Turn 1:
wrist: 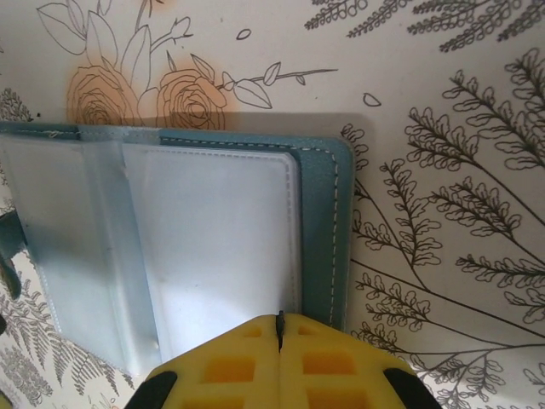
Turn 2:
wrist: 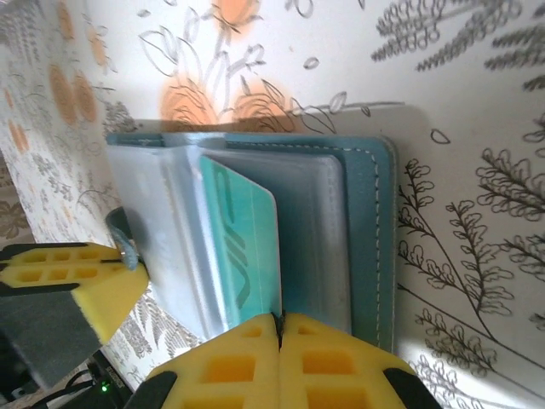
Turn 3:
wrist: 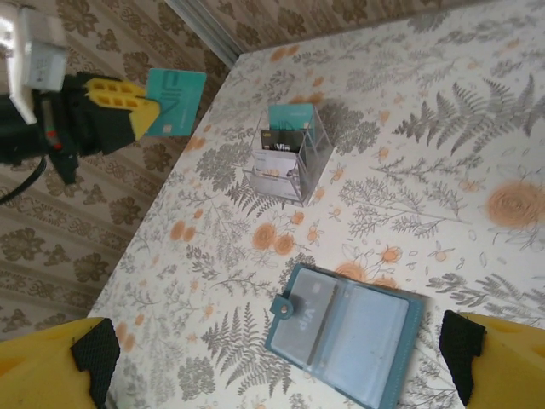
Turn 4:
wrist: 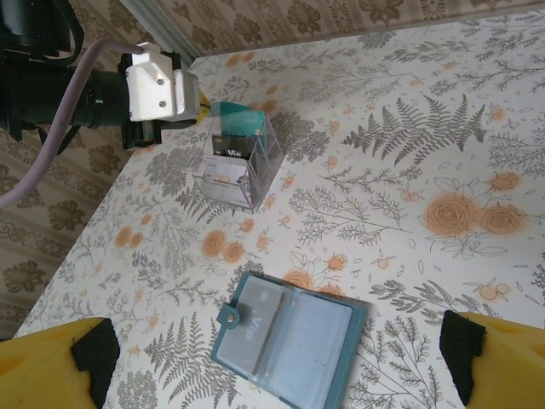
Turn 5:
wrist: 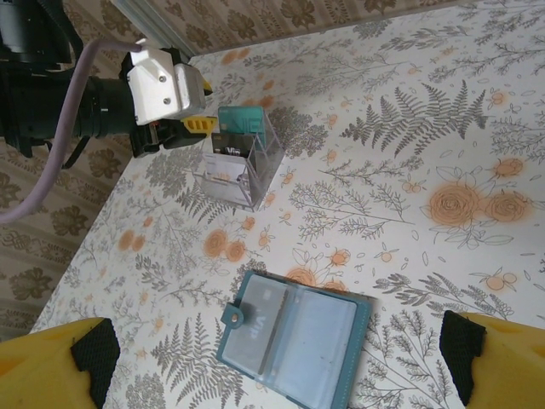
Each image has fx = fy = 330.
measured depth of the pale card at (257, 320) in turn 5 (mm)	352
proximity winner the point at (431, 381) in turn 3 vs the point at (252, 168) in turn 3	point at (431, 381) in turn 3
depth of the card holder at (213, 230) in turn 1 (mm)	96
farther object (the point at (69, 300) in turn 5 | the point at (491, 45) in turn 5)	point at (69, 300) in turn 5
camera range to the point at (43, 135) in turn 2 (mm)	289
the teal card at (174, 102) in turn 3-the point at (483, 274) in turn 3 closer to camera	point at (483, 274) in turn 3
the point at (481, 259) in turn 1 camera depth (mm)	72
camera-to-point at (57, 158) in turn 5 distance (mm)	194
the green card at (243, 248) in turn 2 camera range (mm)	107
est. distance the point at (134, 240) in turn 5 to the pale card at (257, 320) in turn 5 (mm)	308
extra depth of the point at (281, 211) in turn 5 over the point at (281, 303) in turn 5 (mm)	72
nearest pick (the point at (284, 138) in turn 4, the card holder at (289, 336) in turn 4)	card holder at (289, 336) in turn 4
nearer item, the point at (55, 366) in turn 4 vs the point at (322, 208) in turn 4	point at (55, 366) in turn 4
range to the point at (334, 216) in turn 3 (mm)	410
